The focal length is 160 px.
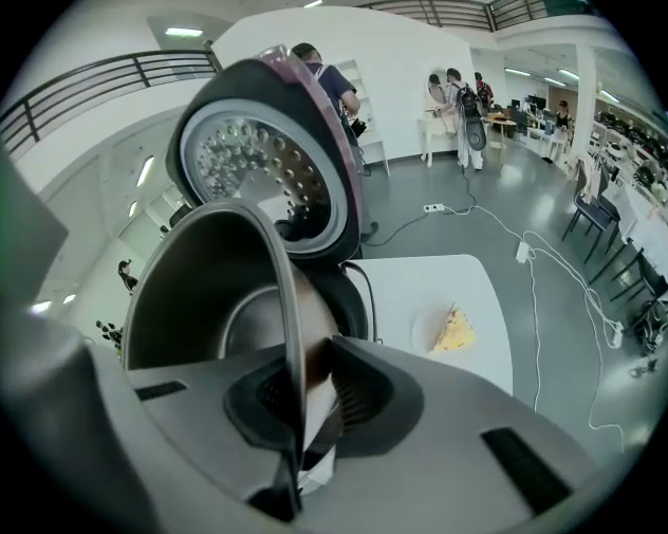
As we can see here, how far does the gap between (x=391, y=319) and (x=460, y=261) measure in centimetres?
25.9

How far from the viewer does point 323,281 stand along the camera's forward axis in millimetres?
258

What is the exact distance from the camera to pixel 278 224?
0.749 ft

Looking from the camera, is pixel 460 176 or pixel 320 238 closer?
pixel 320 238

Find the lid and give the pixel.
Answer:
(261, 163)

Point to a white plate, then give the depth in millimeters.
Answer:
(455, 330), 240 millimeters

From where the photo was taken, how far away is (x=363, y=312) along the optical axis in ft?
0.734

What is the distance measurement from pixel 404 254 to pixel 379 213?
2.342 ft

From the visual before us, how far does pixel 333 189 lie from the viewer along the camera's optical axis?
0.140m

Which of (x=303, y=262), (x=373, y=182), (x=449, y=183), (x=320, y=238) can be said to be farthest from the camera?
(x=373, y=182)

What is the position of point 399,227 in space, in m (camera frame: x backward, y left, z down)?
(-1.569, -0.682, -0.407)

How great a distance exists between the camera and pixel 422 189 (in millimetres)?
1813

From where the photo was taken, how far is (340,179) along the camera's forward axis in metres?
0.125

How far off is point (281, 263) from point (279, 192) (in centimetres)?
11.1

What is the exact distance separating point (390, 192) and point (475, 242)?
1278 mm

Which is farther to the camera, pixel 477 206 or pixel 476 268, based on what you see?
pixel 477 206

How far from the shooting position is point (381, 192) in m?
2.076

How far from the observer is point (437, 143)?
6.738 feet

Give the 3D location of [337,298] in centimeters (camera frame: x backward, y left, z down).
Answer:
(-23.6, -0.5, 4.8)
